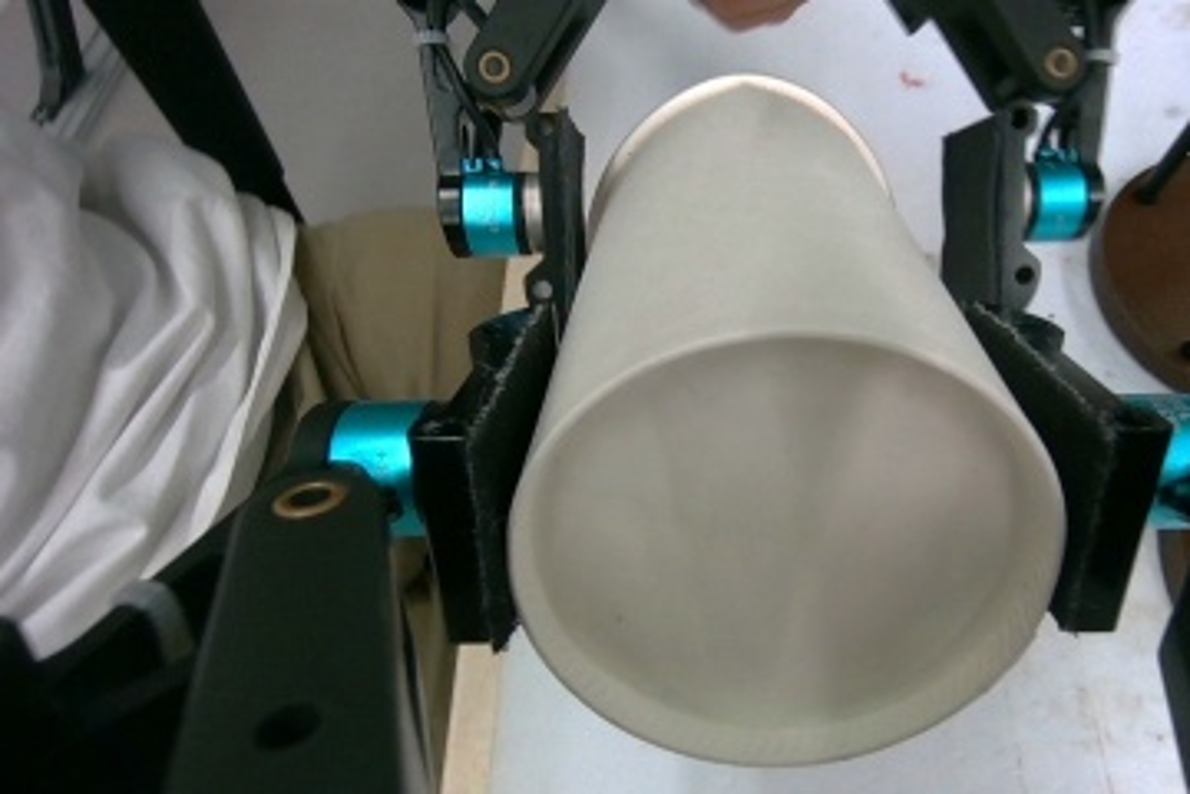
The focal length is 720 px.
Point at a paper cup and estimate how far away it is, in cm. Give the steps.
Pixel: (791, 524)
Endpoints: (514, 582), (959, 321)
Span in the image = √((959 - 514)² + (582 - 321)²) = 516 px
Actual span ≈ 5.4 cm
Distance from the camera = focal length × actual span / span in the image = 720 × 5.4 / 516 = 7.5 cm
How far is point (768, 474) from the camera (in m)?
0.071
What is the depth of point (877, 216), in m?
0.093
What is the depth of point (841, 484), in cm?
7.2
